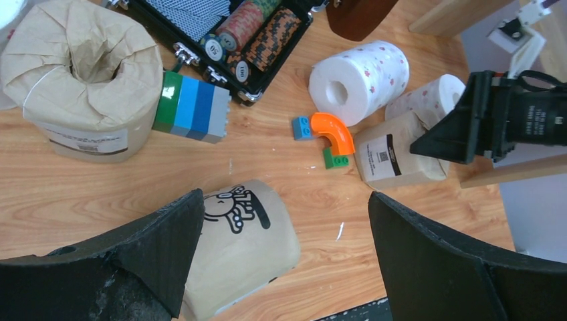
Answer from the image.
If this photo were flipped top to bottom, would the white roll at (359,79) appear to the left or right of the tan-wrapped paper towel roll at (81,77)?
Right
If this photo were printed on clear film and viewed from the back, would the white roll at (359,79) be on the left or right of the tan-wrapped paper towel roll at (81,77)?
Left
